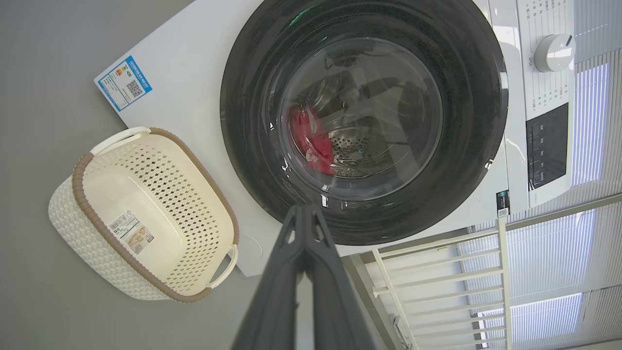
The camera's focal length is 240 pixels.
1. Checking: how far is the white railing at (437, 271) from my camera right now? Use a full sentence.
The white railing at (437, 271) is at a depth of 1.321 meters.
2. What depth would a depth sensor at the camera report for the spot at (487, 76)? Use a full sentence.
The camera sees the spot at (487, 76) at a depth of 0.321 meters.
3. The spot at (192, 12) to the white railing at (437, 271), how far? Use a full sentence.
The spot at (192, 12) and the white railing at (437, 271) are 1.562 meters apart.
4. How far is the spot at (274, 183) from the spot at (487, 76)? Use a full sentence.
The actual distance between the spot at (274, 183) and the spot at (487, 76) is close to 0.378 meters.
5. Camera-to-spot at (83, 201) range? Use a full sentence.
In camera coordinates, the spot at (83, 201) has a depth of 0.268 meters.
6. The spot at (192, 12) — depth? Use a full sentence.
Along the camera's viewing axis, the spot at (192, 12) is 0.365 meters out.
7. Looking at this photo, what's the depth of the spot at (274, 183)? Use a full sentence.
The distance between the lens and the spot at (274, 183) is 0.451 meters.
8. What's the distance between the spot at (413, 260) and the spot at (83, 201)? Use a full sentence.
The spot at (83, 201) lies at a distance from the spot at (413, 260) of about 1.424 meters.
